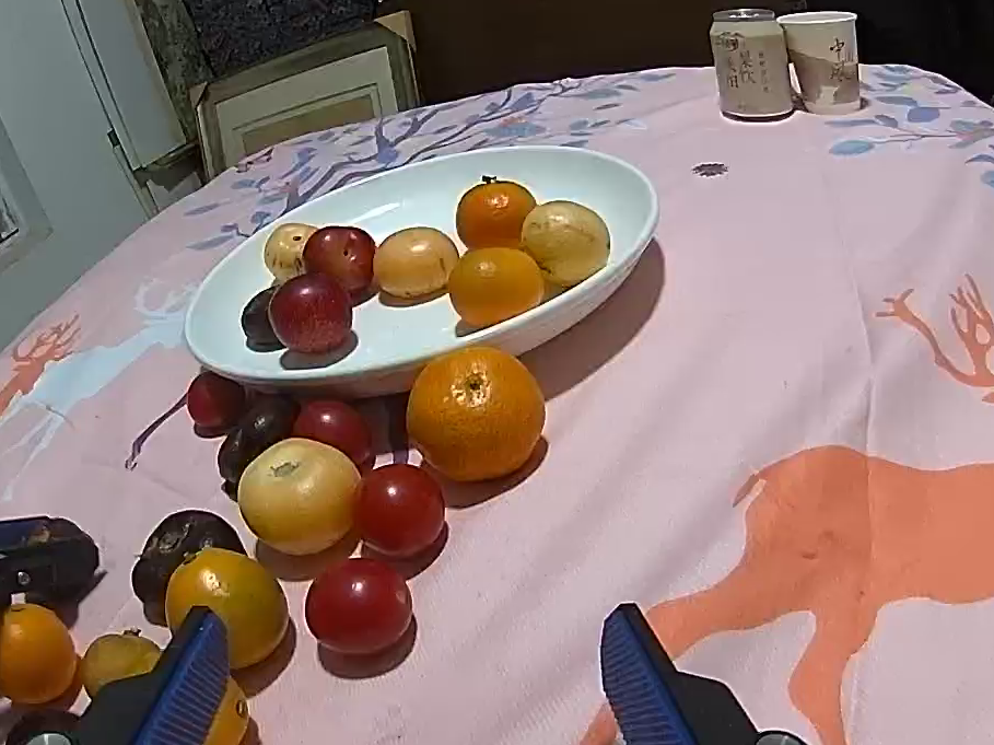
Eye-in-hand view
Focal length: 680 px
If you cut the photo in half but wanted to keep the paper cup, which half would you keep, right or left?
Options: right | left
Answer:
right
Which direction would be a mistaken instruction for sliding from the glossy red round fruit near (x=361, y=604) over to the paper cup in this image, right or left?
Options: right | left
Answer:
left
If detections are sorted by top-left-origin y in ascending order, which comes first, the paper cup or the big orange near (x=477, y=411)?
Options: the big orange | the paper cup
Answer:
the paper cup
Would the red tomato near (x=398, y=515) need a longer hook than the paper cup to pull it in to the camera?
Options: yes | no
Answer:
no
